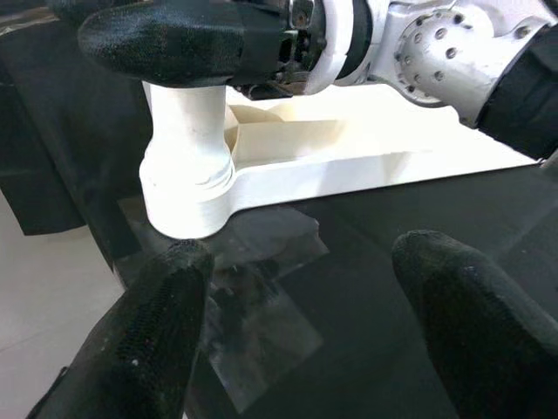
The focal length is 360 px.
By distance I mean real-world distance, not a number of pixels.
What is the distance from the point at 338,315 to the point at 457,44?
0.151 meters

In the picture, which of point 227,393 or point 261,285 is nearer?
point 227,393

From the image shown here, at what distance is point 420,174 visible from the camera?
31.2 cm

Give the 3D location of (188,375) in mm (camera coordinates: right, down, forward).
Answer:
(-20, 35, 74)

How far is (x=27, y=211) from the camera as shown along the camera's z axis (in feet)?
2.508

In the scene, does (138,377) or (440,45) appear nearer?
(138,377)

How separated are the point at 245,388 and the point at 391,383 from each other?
72 millimetres

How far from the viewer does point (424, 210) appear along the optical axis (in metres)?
0.302

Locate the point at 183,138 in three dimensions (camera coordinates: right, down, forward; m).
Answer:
(-0.056, -0.040, 0.199)

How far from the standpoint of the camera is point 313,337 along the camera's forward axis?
0.189m

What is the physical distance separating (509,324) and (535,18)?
15.4 cm

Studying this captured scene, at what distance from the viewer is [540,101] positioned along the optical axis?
15.0 cm

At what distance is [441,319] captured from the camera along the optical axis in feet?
0.251

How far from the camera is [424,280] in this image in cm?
8.4

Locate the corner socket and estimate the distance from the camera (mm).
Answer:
(186, 188), 215 mm

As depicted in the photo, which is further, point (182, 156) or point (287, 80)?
point (182, 156)

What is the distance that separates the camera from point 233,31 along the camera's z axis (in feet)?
0.367

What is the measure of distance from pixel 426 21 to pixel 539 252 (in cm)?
22.1
